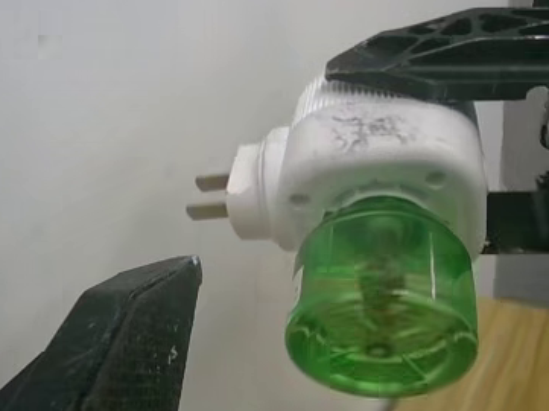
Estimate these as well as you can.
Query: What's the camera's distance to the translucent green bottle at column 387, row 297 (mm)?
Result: About 106mm.
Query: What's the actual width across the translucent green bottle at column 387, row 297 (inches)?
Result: Around 1.3in, I'd say.
